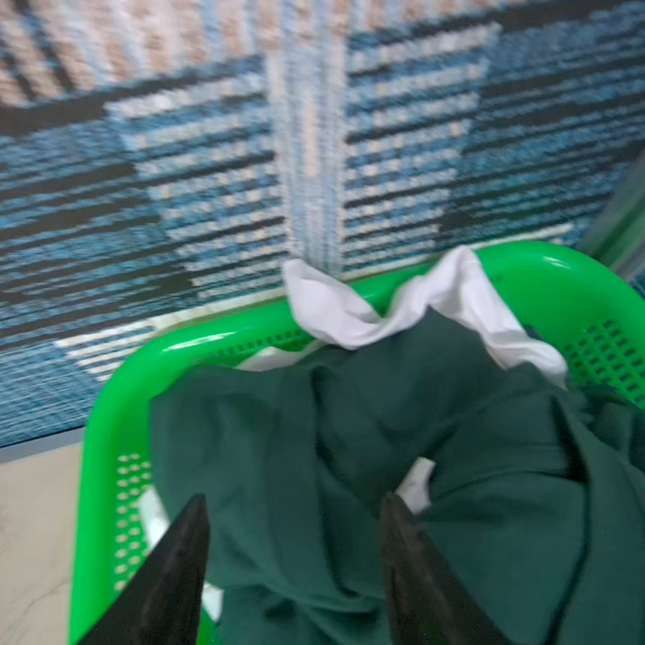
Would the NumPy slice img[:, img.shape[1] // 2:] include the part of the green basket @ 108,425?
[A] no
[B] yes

A

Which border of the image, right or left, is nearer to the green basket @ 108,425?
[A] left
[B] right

A

